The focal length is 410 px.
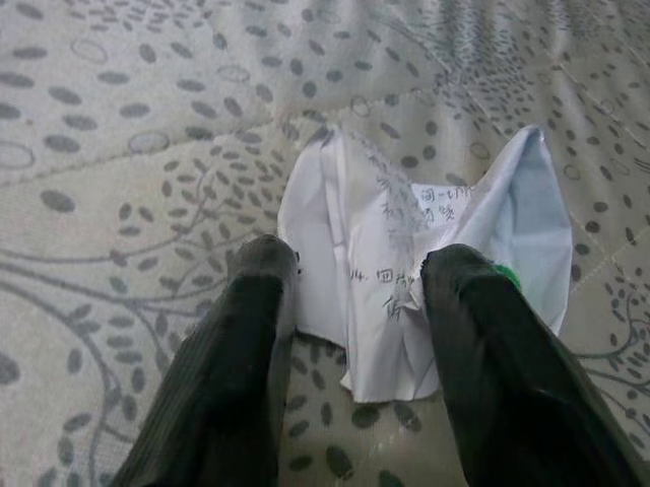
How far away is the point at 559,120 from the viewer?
20.1 cm

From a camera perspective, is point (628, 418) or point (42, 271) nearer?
point (42, 271)

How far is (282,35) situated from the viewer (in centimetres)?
15.9

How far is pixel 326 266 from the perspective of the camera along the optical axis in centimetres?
11.6

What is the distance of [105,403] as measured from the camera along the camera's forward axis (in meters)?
0.08

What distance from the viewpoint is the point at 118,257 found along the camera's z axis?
9.8 cm

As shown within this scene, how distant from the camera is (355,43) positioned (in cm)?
17.3

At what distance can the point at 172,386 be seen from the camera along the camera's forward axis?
0.07 metres

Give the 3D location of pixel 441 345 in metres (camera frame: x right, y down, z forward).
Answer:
(0.026, 0.023, 0.094)

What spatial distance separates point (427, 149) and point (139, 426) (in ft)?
0.40

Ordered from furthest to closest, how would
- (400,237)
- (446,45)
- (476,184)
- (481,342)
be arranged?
1. (446,45)
2. (476,184)
3. (400,237)
4. (481,342)

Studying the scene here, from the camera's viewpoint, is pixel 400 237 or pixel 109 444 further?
pixel 400 237

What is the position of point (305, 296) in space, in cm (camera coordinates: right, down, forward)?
(-0.6, 1.5, 11.1)

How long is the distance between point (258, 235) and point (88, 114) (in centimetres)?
5.9

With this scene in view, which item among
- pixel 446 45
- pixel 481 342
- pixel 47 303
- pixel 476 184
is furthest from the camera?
pixel 446 45

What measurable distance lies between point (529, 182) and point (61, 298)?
0.14 metres

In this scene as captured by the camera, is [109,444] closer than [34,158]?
Yes

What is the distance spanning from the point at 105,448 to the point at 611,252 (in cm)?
17.5

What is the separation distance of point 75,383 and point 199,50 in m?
0.11

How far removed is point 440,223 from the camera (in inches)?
5.20

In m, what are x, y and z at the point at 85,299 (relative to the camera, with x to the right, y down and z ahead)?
(-0.053, 0.013, 0.091)

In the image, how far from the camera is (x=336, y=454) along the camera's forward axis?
0.09 meters

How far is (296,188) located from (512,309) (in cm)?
8.0
